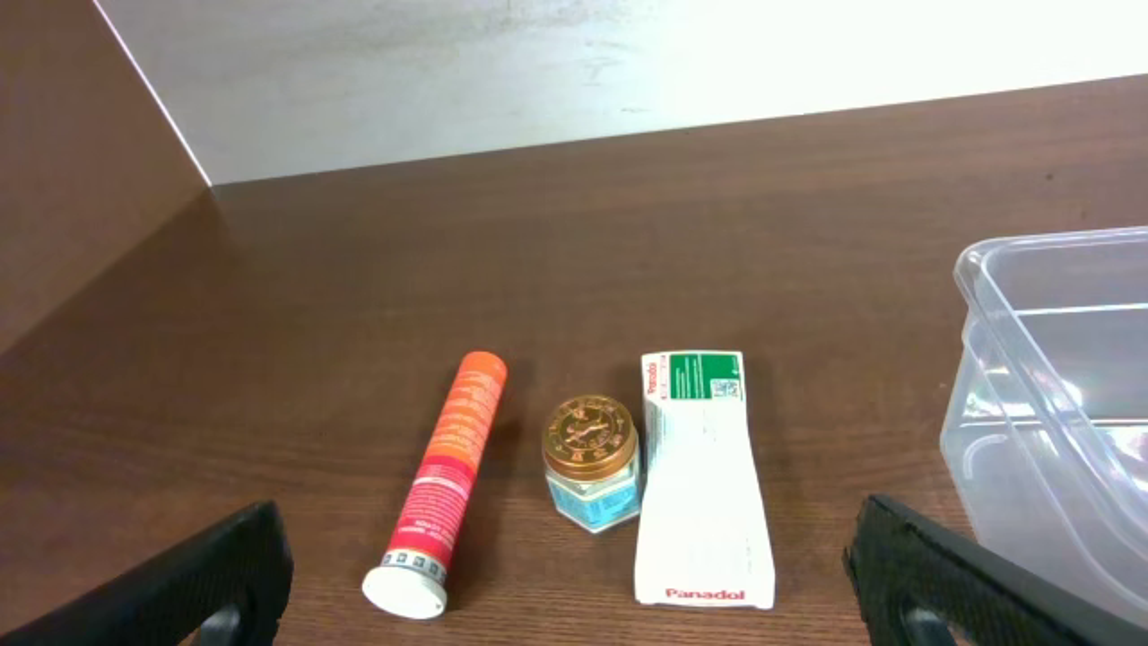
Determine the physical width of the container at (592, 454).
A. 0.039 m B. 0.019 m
A.
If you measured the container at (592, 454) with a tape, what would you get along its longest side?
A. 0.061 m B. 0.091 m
A.
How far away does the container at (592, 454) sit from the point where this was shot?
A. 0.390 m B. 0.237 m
B.
